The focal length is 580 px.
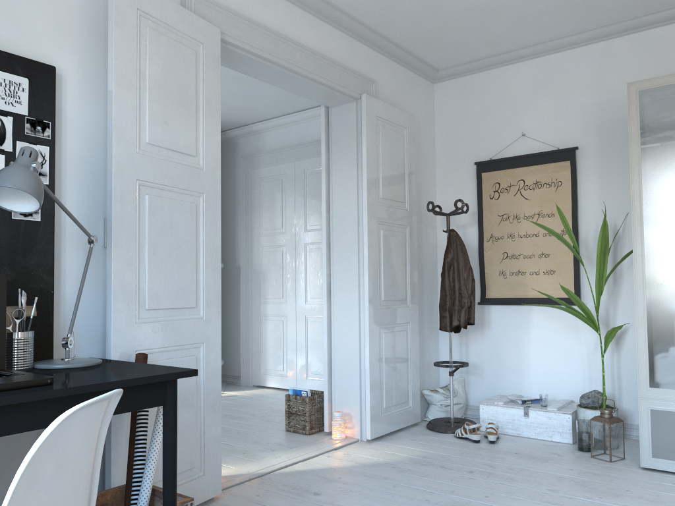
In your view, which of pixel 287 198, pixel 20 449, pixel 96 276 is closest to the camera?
pixel 20 449

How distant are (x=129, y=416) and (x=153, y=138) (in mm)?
1180

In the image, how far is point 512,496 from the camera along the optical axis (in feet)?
9.32

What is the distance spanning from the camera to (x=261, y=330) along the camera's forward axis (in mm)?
6170

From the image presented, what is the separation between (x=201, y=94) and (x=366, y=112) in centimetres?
144

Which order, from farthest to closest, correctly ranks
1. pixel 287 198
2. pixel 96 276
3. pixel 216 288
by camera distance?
pixel 287 198 > pixel 216 288 > pixel 96 276

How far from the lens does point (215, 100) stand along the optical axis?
2.92 metres

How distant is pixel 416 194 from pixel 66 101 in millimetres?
2695

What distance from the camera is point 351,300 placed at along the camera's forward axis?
4011 millimetres

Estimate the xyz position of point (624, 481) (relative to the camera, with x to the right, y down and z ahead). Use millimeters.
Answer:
(1494, 1132, 3041)

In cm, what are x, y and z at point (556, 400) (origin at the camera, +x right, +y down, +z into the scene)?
(157, 98, 419)

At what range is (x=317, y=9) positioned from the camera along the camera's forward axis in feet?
12.0

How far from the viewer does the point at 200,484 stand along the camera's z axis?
2.74 meters

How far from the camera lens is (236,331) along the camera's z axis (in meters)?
6.48

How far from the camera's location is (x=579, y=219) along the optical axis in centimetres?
419

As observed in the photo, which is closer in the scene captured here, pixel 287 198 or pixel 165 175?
pixel 165 175

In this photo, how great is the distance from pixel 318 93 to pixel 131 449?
8.34ft

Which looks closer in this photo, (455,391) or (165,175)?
(165,175)

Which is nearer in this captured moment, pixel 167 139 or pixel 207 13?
pixel 167 139

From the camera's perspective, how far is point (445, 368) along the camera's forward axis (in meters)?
4.80

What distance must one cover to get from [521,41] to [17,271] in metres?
3.69

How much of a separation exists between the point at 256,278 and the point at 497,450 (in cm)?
334

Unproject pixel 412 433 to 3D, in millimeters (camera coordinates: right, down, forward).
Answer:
(530, 1196, 4106)
